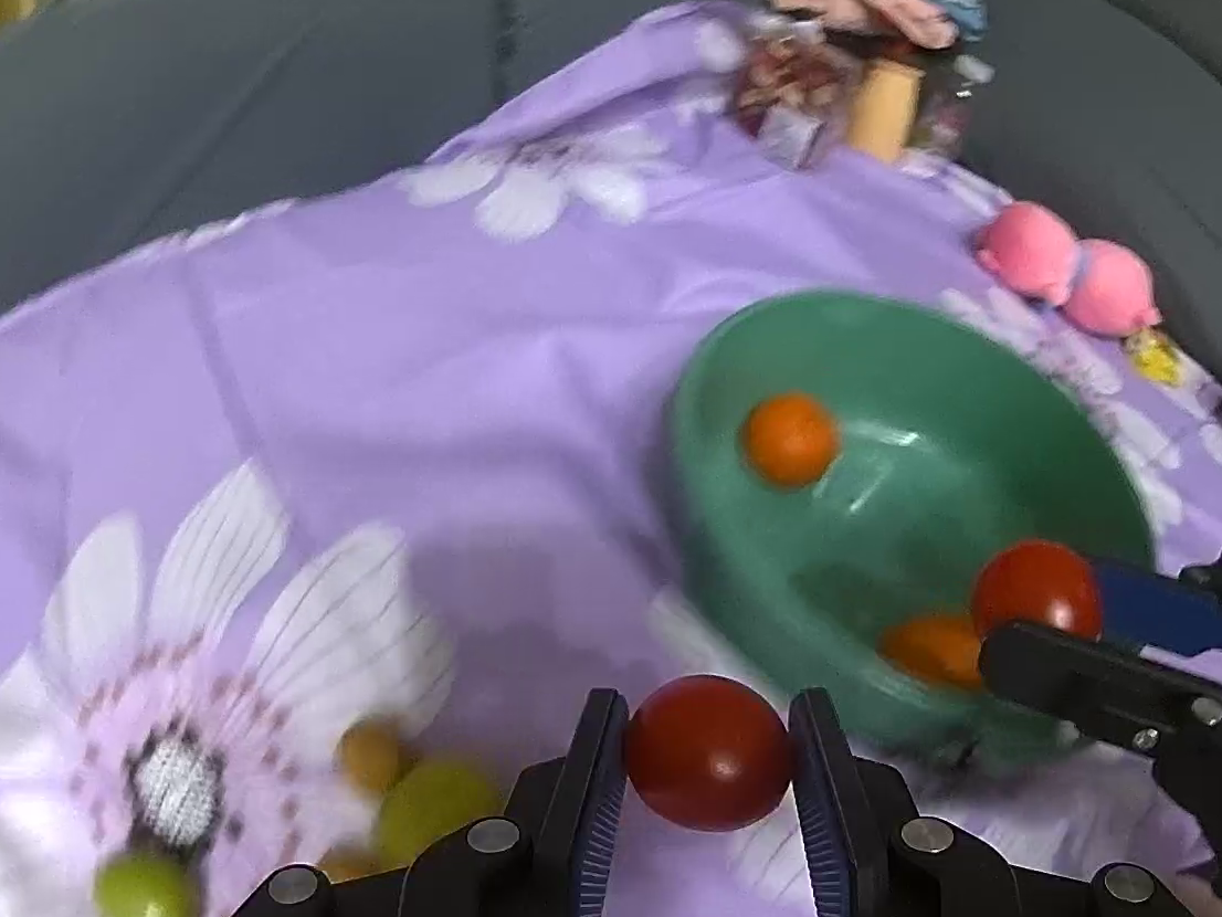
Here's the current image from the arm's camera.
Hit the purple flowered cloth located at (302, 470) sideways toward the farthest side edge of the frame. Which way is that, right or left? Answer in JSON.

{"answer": "right"}

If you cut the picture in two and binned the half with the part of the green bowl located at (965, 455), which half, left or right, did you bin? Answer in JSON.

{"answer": "right"}

